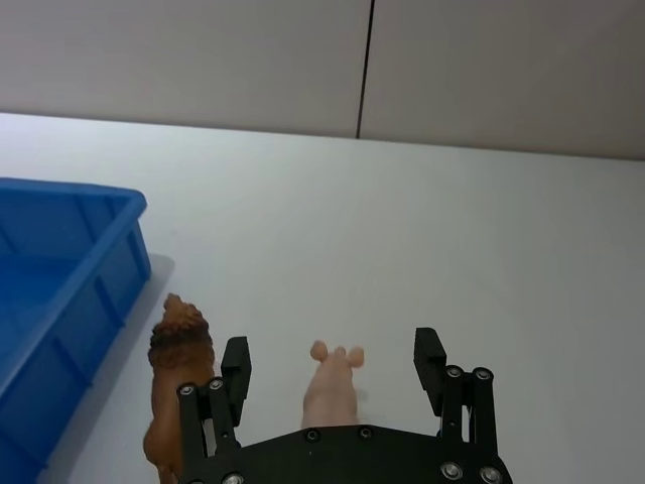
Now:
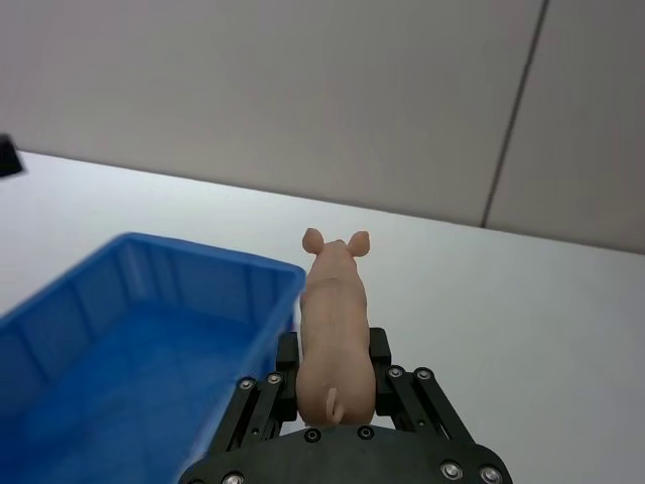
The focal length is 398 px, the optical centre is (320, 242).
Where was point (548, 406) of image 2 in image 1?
[403, 296]
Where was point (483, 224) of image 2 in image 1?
[357, 135]
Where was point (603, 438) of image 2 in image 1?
[447, 314]
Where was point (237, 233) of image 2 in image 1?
[89, 169]
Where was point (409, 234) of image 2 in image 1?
[282, 152]
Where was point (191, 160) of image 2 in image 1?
[27, 91]
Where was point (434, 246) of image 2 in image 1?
[307, 161]
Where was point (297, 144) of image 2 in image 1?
[149, 62]
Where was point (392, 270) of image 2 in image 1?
[261, 189]
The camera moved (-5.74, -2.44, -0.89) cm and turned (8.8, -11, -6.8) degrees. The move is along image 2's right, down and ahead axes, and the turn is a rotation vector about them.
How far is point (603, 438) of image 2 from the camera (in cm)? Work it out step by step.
Match in image 1: (447, 314)
Lens distortion: small
With the camera's turn undone = (447, 314) rotated by (-8.8, 11, 6.8) degrees = (531, 411)
Shift in x = 531 − 603 = -72 px
Pixels from centre = 531 − 320 = 211 px
Depth = (focal length × move right − pixels from centre × move ahead) / shift = (398 × (-5.74) − 211 × (-0.89)) / (-72) = (-2284.52 − (-187.79)) / (-72) = -2096.73 / (-72) = 29.1 cm
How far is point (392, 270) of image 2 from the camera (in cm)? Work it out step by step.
Match in image 1: (261, 189)
Lens distortion: small
With the camera's turn undone = (261, 189) rotated by (-8.8, 11, 6.8) degrees = (341, 249)
Shift in x = 341 − 392 = -51 px
Pixels from centre = 341 − 320 = 21 px
Depth = (focal length × move right − pixels from centre × move ahead) / shift = (398 × (-5.74) − 21 × (-0.89)) / (-51) = (-2284.52 − (-18.69)) / (-51) = -2265.83 / (-51) = 44.4 cm
